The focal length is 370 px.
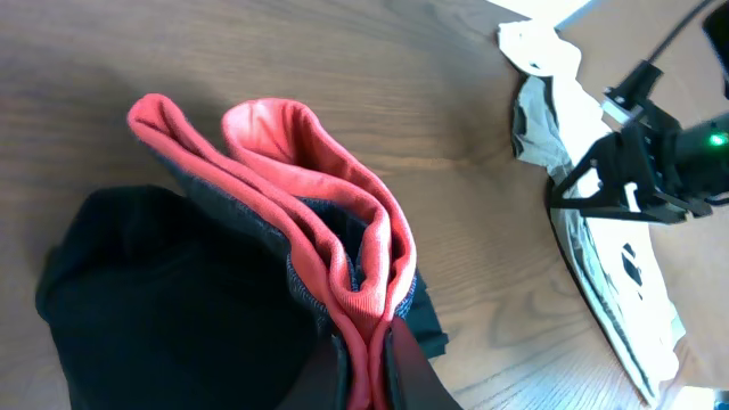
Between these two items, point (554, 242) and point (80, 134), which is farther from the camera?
point (554, 242)

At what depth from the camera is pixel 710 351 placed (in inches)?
30.35

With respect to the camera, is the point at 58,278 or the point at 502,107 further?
the point at 502,107

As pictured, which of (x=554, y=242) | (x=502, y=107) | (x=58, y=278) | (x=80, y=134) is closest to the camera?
(x=58, y=278)

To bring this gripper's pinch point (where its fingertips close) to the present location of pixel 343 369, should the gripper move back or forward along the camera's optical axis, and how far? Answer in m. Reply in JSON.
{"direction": "back", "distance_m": 0.022}

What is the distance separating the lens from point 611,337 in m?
0.565

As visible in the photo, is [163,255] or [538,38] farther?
[538,38]

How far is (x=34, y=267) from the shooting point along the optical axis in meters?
0.221

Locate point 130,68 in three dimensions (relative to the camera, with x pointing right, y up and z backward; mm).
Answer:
(-189, 109, -291)

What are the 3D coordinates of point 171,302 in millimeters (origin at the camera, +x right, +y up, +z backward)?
(-113, -56, -212)

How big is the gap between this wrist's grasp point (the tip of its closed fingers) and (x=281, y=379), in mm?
160

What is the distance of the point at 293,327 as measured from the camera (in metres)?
0.237

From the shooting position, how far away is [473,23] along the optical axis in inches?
25.65

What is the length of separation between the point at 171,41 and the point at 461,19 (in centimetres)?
48.8

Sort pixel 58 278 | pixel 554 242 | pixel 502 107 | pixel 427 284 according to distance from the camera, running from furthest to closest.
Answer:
1. pixel 502 107
2. pixel 554 242
3. pixel 427 284
4. pixel 58 278

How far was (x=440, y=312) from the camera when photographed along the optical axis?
39.3cm

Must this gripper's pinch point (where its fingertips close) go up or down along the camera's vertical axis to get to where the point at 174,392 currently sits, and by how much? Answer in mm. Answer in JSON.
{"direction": "down", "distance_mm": 69}

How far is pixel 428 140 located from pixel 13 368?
0.425 m

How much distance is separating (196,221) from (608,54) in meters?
0.920

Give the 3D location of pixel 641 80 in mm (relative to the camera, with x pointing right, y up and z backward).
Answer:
(242, 111, -324)

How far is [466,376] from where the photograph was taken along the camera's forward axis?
1.265 feet

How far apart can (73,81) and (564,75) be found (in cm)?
78.6

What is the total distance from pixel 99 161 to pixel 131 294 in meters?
0.113

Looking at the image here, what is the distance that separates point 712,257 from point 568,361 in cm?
62.7

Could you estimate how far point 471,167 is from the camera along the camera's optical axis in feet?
1.673

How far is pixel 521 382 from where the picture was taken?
42.9 cm

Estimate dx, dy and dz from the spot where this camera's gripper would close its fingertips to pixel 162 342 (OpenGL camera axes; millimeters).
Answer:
(-113, -42, -109)
